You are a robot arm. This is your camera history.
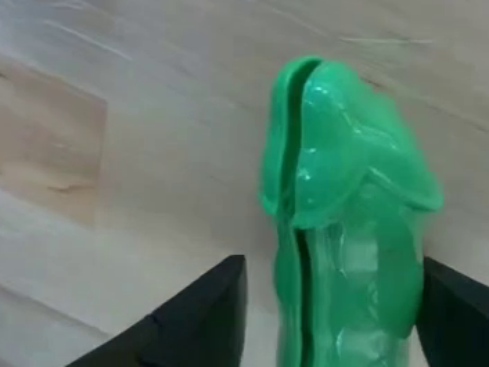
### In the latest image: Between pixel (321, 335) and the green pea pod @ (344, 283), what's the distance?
Roughly 12 mm

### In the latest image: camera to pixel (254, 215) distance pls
Roughly 116 mm

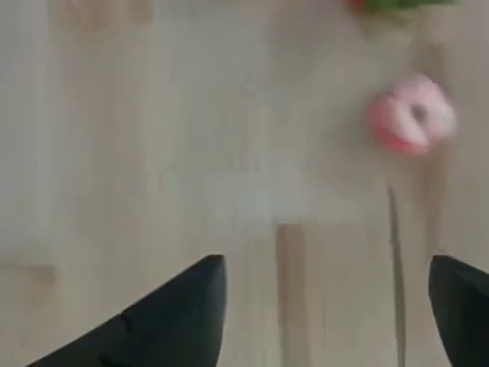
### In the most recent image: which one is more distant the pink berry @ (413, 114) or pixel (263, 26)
Pixel (263, 26)

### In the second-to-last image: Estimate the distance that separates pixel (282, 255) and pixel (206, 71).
Roughly 44 mm

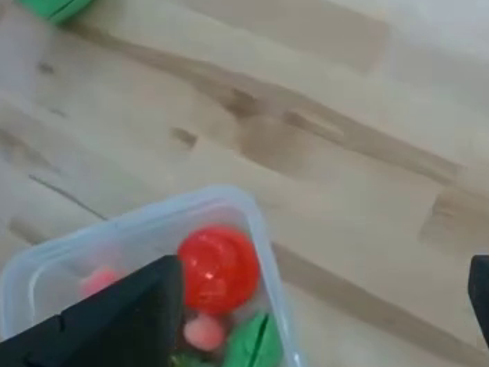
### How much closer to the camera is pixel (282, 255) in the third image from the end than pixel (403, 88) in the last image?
213 mm

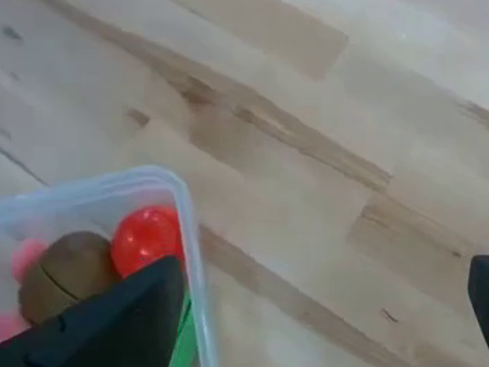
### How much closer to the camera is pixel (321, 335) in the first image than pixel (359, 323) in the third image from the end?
75 mm

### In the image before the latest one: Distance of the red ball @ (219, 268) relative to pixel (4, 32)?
Roughly 304 mm

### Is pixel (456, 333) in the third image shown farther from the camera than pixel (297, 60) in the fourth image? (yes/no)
No

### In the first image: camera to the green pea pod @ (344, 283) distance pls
Roughly 86 mm

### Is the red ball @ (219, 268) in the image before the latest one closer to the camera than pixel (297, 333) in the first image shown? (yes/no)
No

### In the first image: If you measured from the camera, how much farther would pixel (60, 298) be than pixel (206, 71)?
Roughly 61 mm

